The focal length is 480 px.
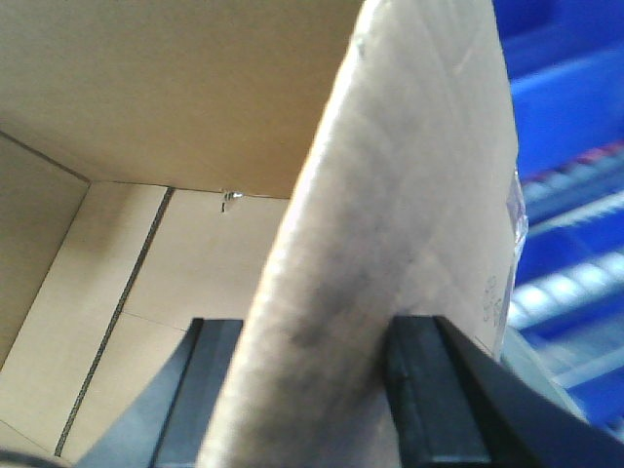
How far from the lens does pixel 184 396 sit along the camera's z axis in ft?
0.255

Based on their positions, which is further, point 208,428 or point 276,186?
point 276,186

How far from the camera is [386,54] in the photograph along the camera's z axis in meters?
0.083

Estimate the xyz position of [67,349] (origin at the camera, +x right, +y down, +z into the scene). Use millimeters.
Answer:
(-200, 110, 398)

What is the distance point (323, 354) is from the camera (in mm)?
75

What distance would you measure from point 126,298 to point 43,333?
3.48 inches

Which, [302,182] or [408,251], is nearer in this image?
[302,182]

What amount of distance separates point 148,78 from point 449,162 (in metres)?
0.199

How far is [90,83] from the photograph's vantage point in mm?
285

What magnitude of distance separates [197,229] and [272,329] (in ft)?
1.121

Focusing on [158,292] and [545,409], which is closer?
[545,409]

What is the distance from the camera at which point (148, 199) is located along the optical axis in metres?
0.433

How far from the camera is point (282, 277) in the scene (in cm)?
6.9

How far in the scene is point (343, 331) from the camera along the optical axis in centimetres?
8.0

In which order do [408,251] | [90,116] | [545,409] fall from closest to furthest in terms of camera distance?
[545,409] < [408,251] < [90,116]

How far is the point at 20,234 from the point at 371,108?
0.431 metres

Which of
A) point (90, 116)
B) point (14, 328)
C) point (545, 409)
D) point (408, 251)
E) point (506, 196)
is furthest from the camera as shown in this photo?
point (14, 328)

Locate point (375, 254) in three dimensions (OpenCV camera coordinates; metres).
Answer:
(0.012, 0.007, 0.089)

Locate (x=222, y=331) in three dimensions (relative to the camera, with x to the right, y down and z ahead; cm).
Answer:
(-1.6, 2.2, 9.0)

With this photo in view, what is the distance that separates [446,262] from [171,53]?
0.564ft

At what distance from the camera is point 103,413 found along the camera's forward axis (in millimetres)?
352

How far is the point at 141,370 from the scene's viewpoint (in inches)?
13.90
